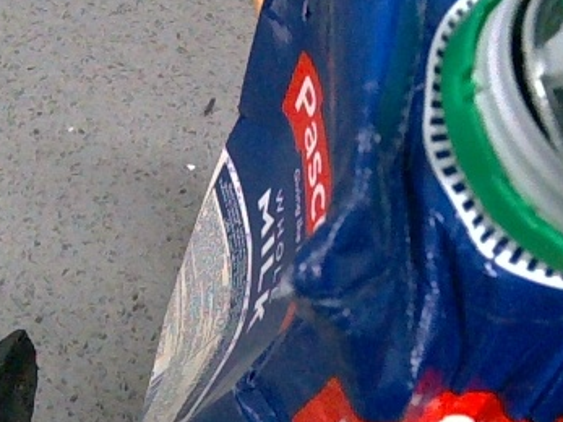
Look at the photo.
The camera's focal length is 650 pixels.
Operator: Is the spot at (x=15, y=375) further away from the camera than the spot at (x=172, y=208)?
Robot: no
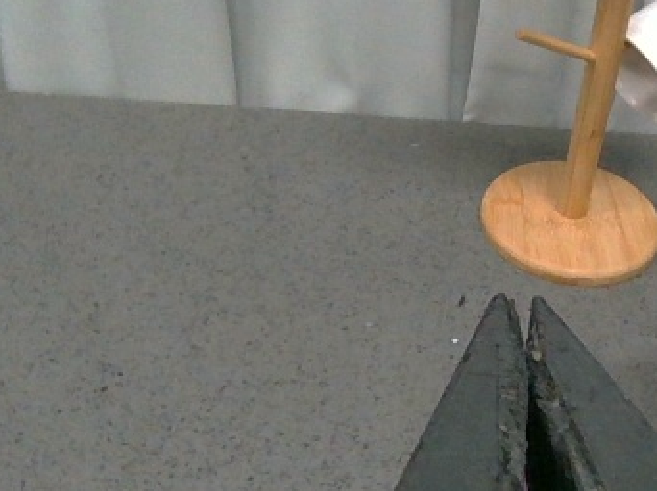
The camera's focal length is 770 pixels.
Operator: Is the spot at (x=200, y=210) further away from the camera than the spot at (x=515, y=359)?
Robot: yes
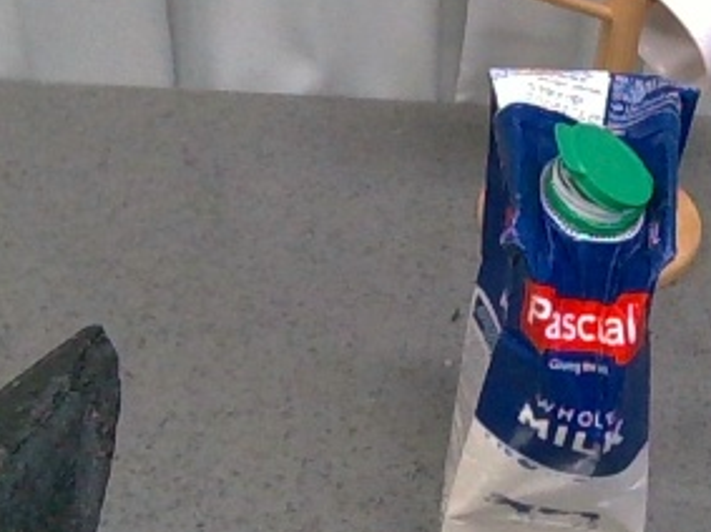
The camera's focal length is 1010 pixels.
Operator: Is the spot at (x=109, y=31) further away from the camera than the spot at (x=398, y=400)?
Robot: yes
